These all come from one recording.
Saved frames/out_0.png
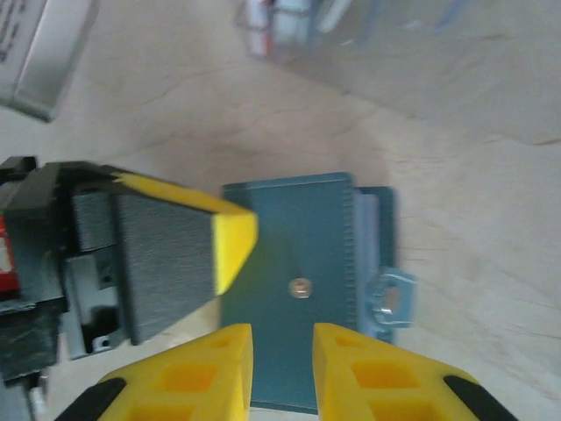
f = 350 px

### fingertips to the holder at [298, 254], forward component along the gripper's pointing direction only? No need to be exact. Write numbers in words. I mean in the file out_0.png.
Sixty-five millimetres

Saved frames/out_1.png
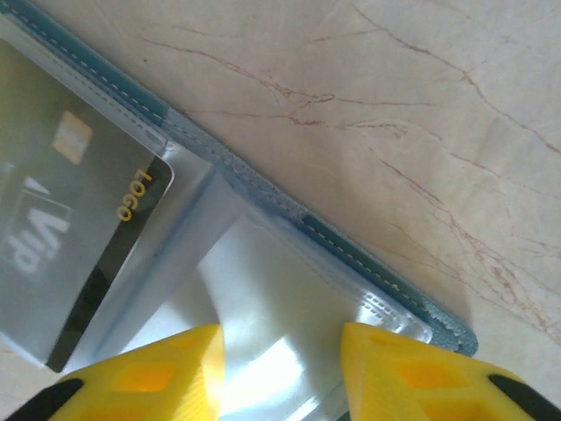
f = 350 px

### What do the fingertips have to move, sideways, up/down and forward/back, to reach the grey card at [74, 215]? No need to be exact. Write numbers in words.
Left by fifty-six millimetres, then up by thirty-one millimetres, then forward by fourteen millimetres

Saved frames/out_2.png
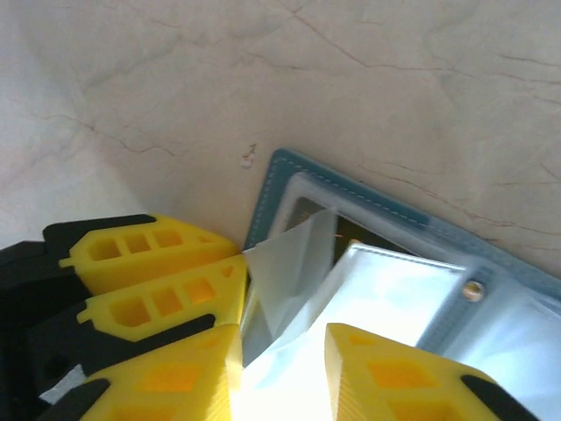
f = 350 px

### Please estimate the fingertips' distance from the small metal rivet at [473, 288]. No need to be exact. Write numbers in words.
Sixty-one millimetres

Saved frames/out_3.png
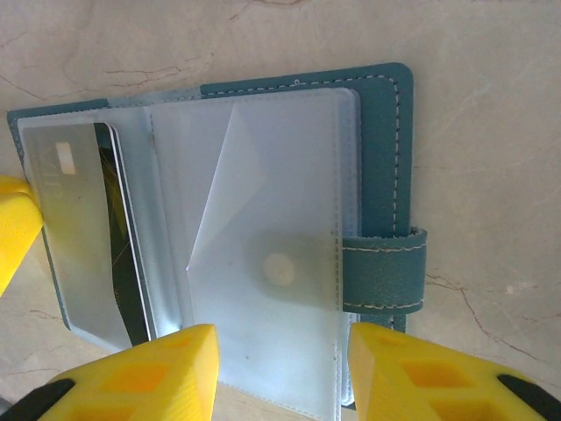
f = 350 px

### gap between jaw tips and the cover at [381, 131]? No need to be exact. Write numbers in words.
Sixty-two millimetres

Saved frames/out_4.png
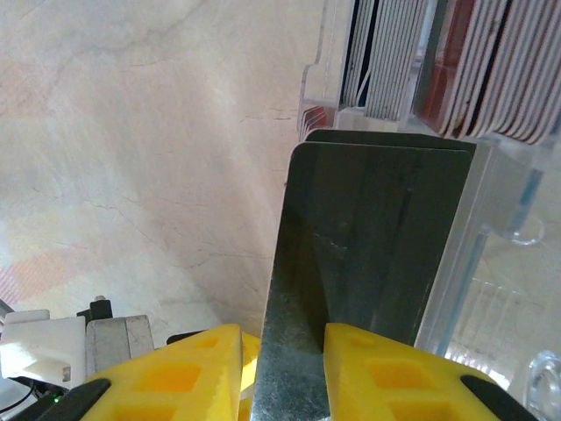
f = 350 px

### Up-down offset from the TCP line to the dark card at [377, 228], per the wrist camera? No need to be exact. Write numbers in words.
Up by thirty-two millimetres

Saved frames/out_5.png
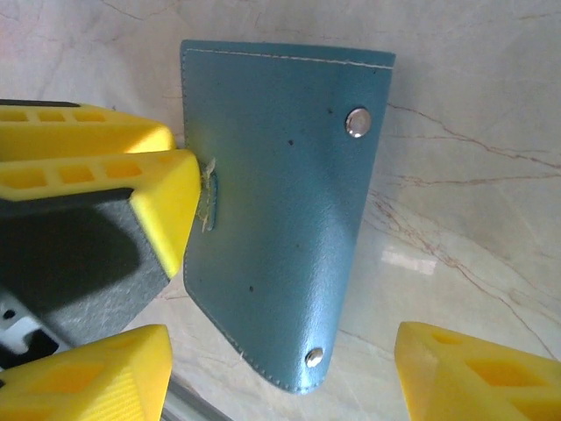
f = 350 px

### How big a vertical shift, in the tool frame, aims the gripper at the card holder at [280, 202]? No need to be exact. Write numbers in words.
Up by thirty-two millimetres

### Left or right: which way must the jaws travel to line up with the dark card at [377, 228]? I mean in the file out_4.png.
Right

